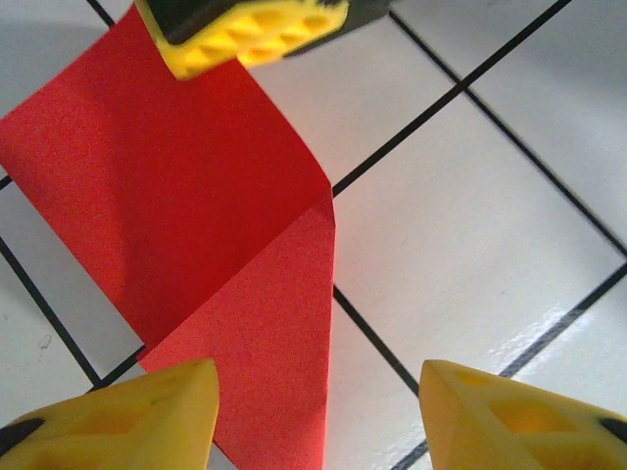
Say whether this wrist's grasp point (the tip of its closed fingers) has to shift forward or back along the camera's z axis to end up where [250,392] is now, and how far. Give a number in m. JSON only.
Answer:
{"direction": "forward", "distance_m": 0.044}

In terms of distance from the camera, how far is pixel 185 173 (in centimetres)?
13.2

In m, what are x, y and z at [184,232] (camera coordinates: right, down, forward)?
(-0.044, -0.002, 0.135)

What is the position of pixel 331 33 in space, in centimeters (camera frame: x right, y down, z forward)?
(0.6, -5.9, 11.1)

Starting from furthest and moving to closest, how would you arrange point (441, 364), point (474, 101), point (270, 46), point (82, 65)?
point (474, 101), point (82, 65), point (270, 46), point (441, 364)

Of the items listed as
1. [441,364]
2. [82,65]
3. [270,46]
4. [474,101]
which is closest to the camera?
[441,364]

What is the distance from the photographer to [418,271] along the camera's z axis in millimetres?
158

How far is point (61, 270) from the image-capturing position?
0.17m

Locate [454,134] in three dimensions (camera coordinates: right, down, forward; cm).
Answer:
(6.1, -4.4, 16.5)

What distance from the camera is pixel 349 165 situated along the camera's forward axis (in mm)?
165

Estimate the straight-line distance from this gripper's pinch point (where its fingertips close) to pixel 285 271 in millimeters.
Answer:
43

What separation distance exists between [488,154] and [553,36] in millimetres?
62

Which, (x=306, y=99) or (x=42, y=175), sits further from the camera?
(x=306, y=99)

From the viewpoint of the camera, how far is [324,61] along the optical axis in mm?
172

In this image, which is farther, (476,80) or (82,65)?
(476,80)

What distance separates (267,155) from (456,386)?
8.3 cm

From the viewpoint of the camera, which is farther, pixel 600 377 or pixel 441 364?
pixel 600 377

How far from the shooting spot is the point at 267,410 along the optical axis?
0.14 m

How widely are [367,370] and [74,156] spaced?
13.7 cm

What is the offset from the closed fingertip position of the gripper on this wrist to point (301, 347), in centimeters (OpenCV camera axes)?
(-0.5, 0.4, 4.1)

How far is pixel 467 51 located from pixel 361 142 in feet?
0.21

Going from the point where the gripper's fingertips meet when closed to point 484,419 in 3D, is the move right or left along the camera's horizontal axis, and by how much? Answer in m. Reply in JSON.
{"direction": "right", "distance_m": 0.028}

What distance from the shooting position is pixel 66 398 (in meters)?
0.16

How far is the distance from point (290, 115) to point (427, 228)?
7.7 centimetres

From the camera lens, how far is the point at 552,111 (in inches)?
6.45

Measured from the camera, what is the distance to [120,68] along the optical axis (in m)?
0.14

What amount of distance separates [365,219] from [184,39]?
9.6cm
